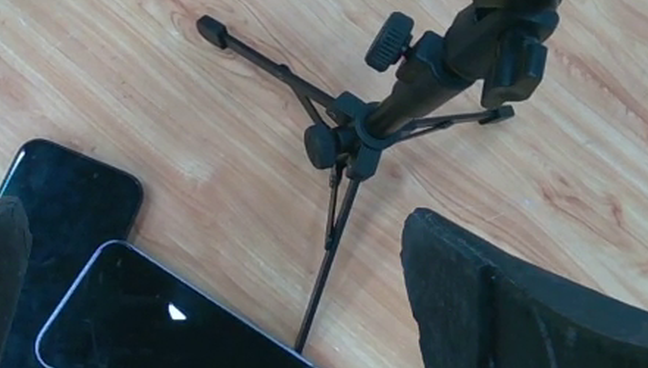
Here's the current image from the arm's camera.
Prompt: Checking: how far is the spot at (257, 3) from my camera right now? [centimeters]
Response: Maybe 37.7 centimeters.

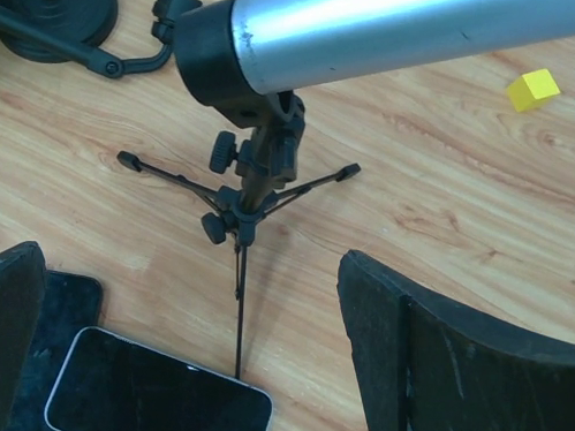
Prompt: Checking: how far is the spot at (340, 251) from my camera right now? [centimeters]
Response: Maybe 40.4 centimeters.

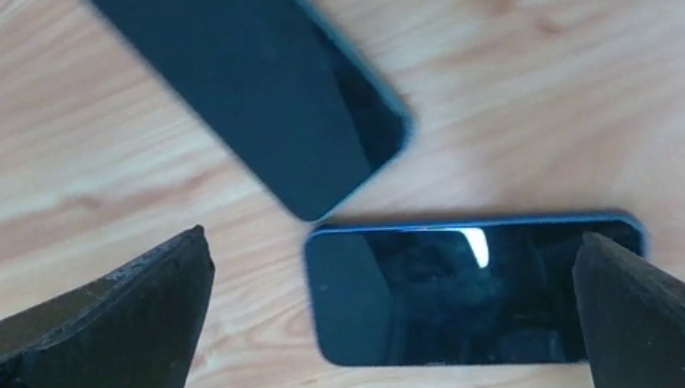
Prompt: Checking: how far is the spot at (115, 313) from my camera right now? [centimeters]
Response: Maybe 10.2 centimeters.

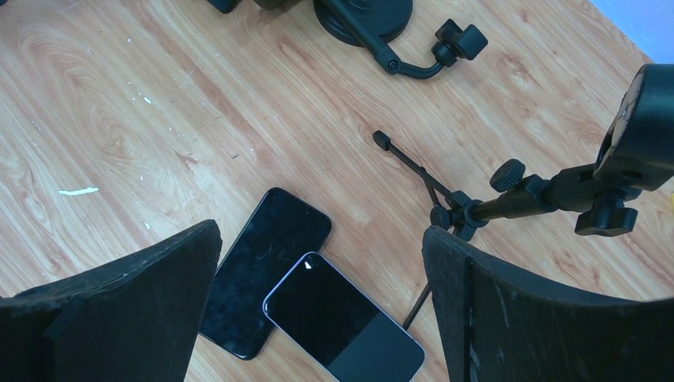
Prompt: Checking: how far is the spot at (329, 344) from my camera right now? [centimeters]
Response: Maybe 29.9 centimeters.

